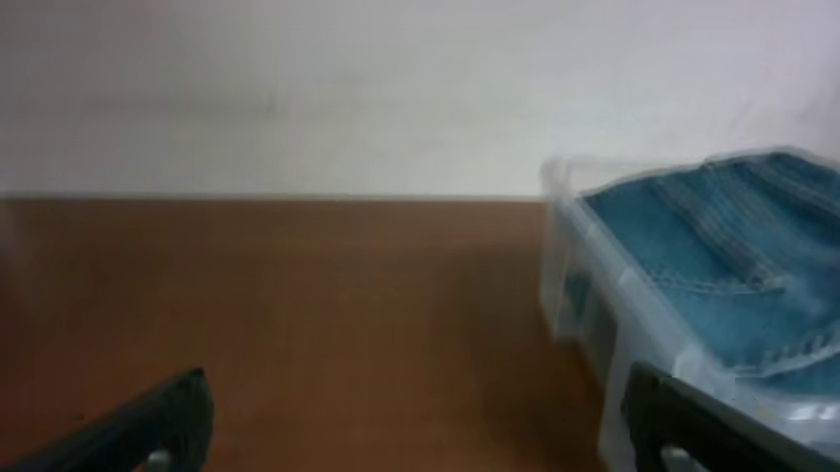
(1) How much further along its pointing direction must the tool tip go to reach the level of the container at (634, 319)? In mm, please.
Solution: Roughly 98 mm ahead of the tips.
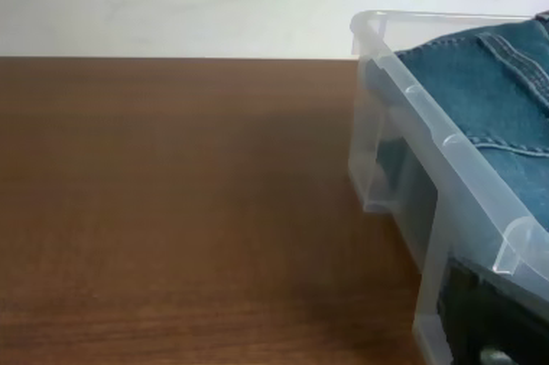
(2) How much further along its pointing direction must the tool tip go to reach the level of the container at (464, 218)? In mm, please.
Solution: Roughly 94 mm ahead of the tips.
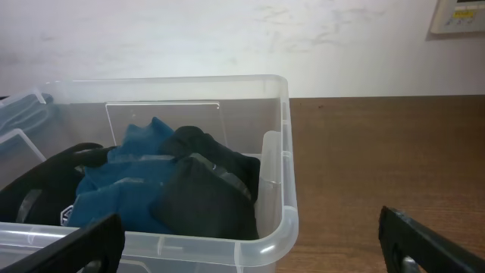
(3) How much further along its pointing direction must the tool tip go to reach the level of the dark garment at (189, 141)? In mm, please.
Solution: Roughly 195 mm ahead of the tips.
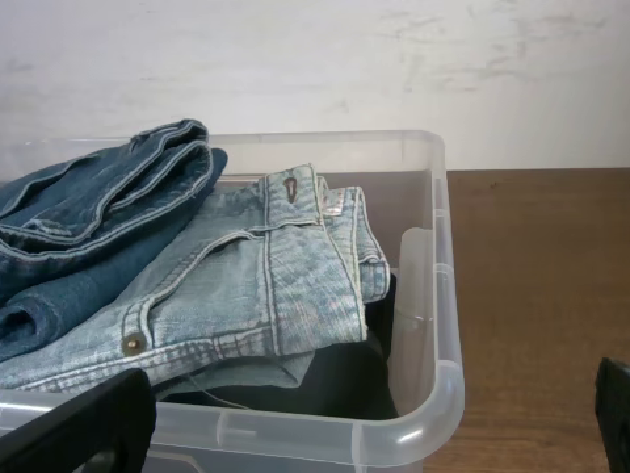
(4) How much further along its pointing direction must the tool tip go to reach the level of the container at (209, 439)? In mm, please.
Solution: Roughly 19 mm ahead of the tips.
